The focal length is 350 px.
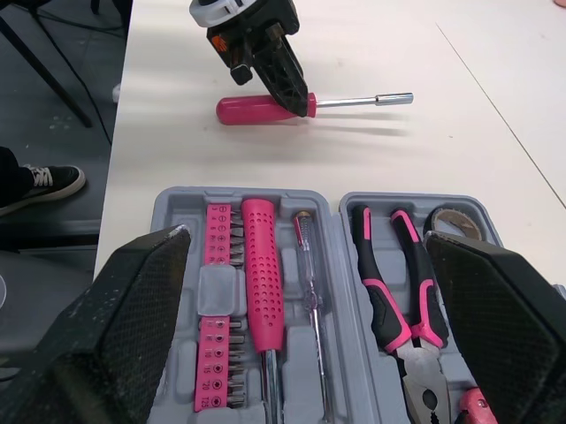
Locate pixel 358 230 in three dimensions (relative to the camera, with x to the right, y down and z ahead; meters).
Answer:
(0.051, 0.011, 0.239)

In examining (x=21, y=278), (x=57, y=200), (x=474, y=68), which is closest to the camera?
(x=21, y=278)

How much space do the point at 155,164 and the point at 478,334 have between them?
25.0 centimetres

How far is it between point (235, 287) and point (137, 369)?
14.0 cm

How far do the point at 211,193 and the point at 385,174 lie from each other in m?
0.150

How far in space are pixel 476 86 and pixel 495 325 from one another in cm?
41.3

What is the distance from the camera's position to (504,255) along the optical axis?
72 millimetres

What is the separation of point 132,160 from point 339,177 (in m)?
0.165

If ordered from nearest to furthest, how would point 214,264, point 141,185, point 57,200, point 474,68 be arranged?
point 214,264
point 141,185
point 474,68
point 57,200

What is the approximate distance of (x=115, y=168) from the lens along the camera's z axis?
0.263 meters

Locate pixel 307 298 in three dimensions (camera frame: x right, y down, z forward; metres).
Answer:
(0.015, 0.052, 0.216)

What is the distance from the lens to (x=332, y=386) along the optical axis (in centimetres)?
18.5

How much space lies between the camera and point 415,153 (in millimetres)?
316

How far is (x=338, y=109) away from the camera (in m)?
0.334

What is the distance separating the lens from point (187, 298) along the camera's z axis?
21.1 cm

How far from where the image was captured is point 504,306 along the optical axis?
0.217ft

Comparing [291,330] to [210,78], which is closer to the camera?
[291,330]

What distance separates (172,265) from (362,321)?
0.149 m

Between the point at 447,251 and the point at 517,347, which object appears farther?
the point at 447,251

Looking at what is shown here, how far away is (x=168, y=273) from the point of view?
3.20 inches

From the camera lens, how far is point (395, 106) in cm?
35.0

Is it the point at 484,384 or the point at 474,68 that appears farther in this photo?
the point at 474,68

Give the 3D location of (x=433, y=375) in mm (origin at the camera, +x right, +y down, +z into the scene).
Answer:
(85, 91, 194)
